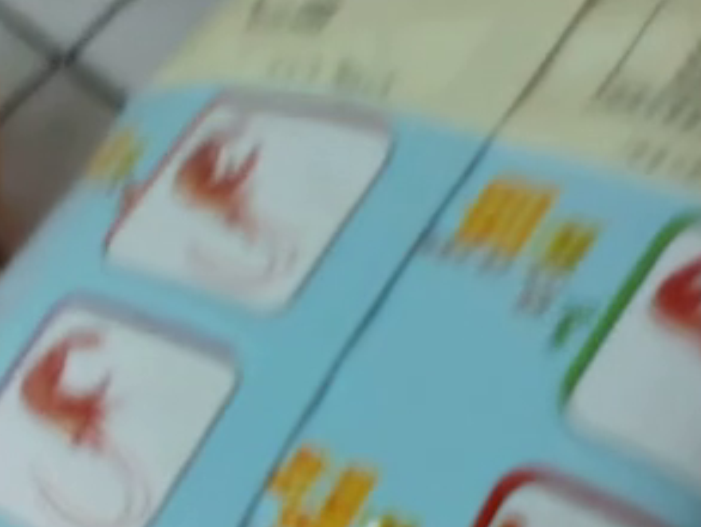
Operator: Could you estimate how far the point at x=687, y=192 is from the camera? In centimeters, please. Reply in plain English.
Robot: The estimated depth of the point at x=687, y=192 from the camera is 16.9 centimeters.
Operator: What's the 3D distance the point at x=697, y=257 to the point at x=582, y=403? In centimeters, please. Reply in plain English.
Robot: From the point at x=697, y=257 to the point at x=582, y=403 it is 2.2 centimeters.
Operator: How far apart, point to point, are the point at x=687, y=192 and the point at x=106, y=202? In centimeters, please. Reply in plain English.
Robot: Going straight from the point at x=687, y=192 to the point at x=106, y=202 covers 8.0 centimeters.
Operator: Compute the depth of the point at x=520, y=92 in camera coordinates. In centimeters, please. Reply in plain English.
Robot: In camera coordinates, the point at x=520, y=92 has a depth of 18.5 centimeters.
